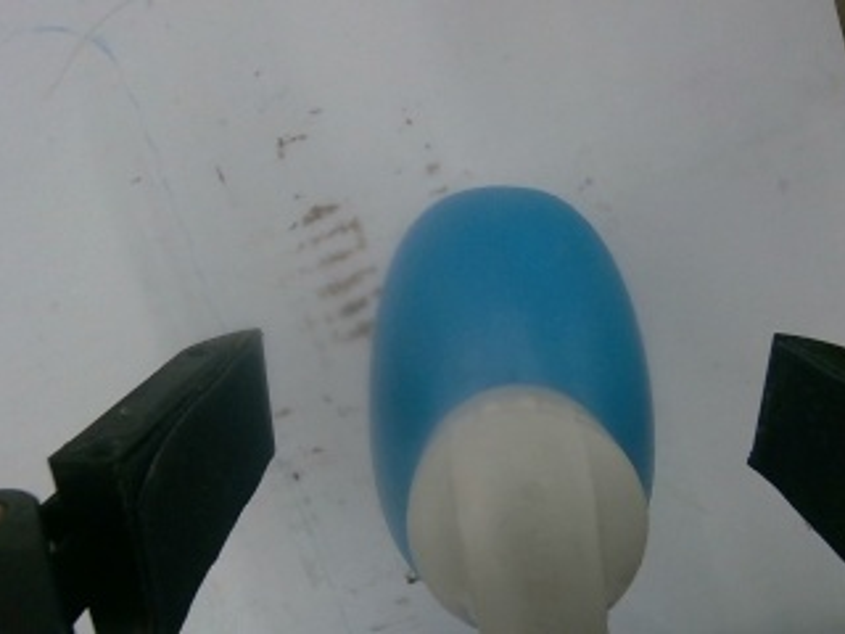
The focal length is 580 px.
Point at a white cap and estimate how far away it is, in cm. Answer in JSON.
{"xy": [526, 503], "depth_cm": 7.0}
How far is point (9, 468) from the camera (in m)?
0.28
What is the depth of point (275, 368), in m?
0.27
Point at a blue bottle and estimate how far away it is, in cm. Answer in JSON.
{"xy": [513, 408], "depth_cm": 7.9}
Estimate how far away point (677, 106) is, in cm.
25.0
